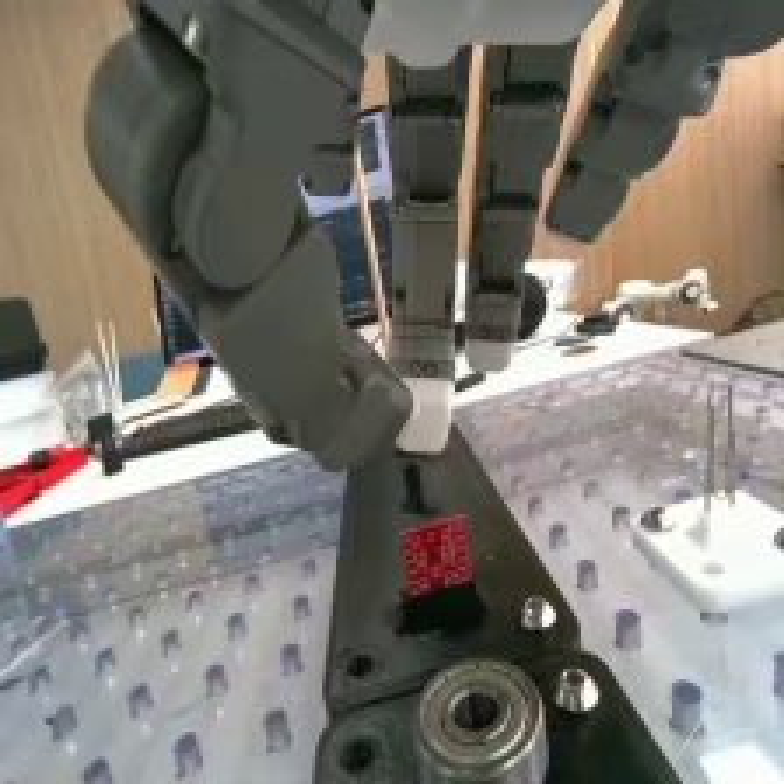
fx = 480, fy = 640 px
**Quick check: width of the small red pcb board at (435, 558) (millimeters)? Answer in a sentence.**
To fit around the small red pcb board at (435, 558), the fingers should spread 20 millimeters.

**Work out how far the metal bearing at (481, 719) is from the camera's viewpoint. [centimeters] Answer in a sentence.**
From the viewpoint of this photo, the metal bearing at (481, 719) is 8.9 centimeters away.

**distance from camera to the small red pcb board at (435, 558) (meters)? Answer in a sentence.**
The camera sees the small red pcb board at (435, 558) at a depth of 0.142 meters.

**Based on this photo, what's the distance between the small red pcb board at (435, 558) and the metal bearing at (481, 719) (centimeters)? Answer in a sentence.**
The distance separating the small red pcb board at (435, 558) and the metal bearing at (481, 719) is roughly 5.4 centimeters.

